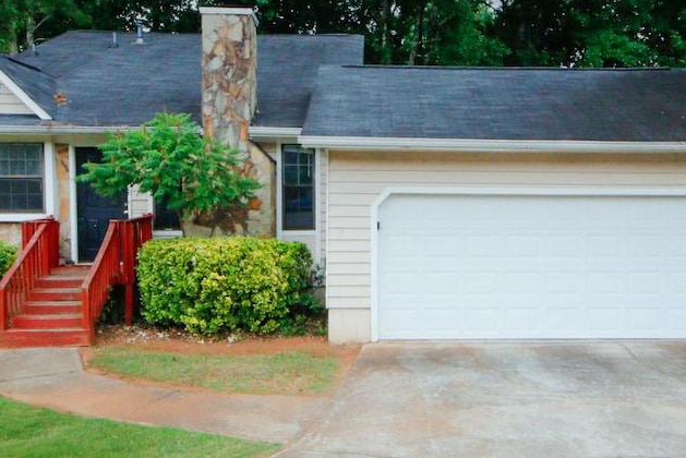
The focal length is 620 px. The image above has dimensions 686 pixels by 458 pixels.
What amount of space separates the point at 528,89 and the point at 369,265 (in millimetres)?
4050

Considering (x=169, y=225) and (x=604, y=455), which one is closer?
(x=604, y=455)

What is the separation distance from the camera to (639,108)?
29.0 feet

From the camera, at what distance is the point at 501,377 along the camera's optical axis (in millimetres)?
6763

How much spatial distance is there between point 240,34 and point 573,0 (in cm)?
1472

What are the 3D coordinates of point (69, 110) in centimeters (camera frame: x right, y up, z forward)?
(-452, 196, 1026)

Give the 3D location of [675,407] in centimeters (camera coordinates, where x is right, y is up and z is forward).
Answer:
(314, -167, 589)

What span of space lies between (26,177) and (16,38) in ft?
24.5

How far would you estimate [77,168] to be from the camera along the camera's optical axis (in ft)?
33.7

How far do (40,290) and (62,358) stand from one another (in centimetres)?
176

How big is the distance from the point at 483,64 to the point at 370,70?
27.9 ft

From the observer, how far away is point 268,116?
10.2m

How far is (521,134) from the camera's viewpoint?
787cm

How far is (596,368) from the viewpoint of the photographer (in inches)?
279

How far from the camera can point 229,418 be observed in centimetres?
560

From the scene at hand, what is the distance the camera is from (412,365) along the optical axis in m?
7.19

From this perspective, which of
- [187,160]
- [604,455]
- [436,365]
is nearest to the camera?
[604,455]

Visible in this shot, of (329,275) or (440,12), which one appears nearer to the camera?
(329,275)

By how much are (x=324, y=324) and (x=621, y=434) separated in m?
4.54

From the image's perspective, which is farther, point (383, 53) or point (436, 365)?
point (383, 53)

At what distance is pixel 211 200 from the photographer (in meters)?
8.67

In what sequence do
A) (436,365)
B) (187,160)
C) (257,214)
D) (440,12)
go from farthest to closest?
1. (440,12)
2. (257,214)
3. (187,160)
4. (436,365)

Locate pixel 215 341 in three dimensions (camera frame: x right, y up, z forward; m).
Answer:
(-1.67, -1.47, 8.29)
